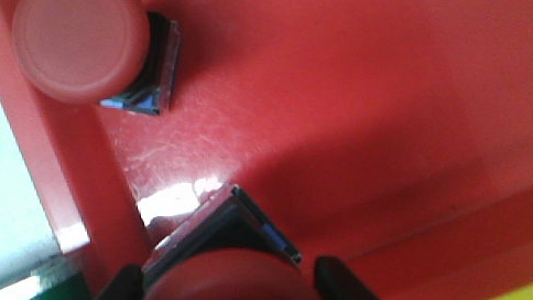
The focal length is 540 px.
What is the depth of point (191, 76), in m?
0.221
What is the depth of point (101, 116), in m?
0.223
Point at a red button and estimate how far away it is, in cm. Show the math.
Pixel: (79, 21)
Edge pixels: (18, 54), (145, 12)
Apparent size = sqrt((145 - 18)**2 + (54 - 12)**2) = 134 px
Real size ~ 3.7 cm
Distance from the camera = focal length * real size / apparent size = 540 * 3.7 / 134 = 14.9 cm
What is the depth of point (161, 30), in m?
0.190
